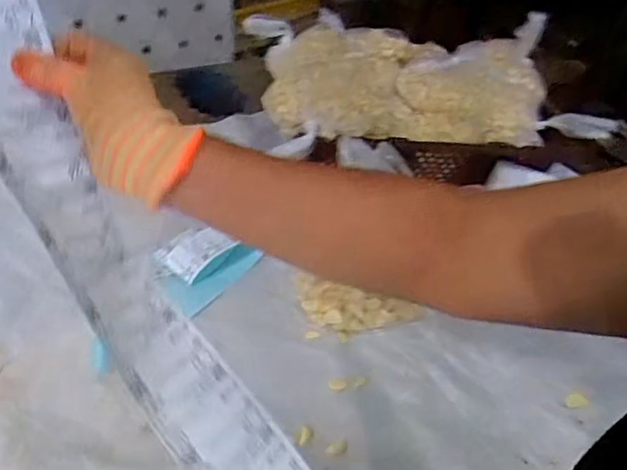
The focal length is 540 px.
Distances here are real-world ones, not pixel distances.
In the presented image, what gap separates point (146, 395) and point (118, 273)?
0.275 ft

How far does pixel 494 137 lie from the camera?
91.5cm

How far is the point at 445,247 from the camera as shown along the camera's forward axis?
0.322 meters

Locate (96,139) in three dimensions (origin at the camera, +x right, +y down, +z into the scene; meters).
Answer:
(-0.136, -0.060, 0.336)

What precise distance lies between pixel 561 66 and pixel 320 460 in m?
2.203

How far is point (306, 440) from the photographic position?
1.928ft

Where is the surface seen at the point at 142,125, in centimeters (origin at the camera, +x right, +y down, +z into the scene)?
(-10.7, -6.9, 33.7)

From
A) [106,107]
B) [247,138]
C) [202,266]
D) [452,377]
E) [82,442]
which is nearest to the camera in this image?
[106,107]

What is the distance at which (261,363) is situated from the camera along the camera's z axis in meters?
0.674

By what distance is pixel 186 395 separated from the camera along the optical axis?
34.0cm

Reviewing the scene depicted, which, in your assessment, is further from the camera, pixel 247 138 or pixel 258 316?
pixel 247 138

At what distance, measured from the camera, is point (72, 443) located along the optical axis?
57.2cm

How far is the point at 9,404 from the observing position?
1.964 ft

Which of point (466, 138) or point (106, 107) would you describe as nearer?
point (106, 107)

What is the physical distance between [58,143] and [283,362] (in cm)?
41.5

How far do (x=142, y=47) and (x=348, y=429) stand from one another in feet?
4.515

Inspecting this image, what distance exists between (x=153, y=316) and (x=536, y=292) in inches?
9.52

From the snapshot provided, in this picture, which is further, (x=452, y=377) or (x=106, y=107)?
(x=452, y=377)

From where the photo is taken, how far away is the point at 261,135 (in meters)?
1.122

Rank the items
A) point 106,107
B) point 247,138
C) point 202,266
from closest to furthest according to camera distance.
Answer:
point 106,107
point 202,266
point 247,138

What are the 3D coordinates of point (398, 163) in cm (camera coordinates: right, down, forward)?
(11.3, -9.5, 72.3)

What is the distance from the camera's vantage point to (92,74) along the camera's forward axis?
336 mm

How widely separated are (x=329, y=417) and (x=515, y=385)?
0.229m
